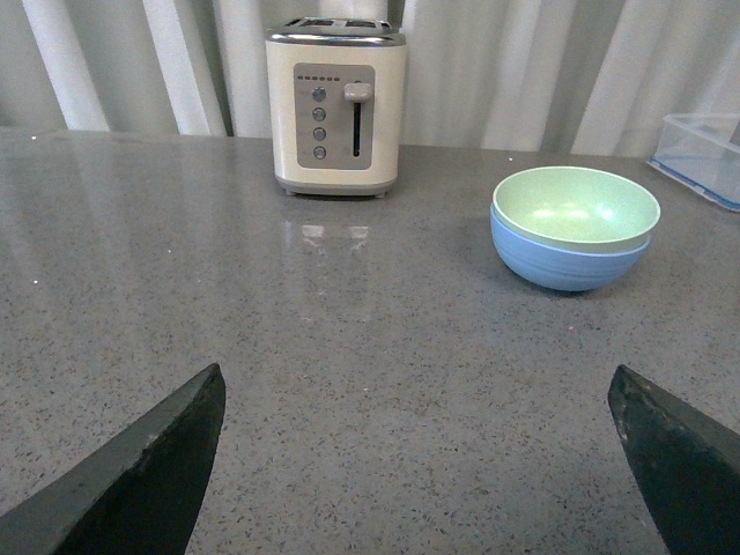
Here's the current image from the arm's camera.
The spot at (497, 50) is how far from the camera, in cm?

69.5

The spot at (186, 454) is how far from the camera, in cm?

8.2

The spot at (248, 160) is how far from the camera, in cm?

69.5

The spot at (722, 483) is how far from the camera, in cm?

7.2

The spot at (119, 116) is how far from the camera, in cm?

79.7

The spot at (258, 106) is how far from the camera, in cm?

75.7

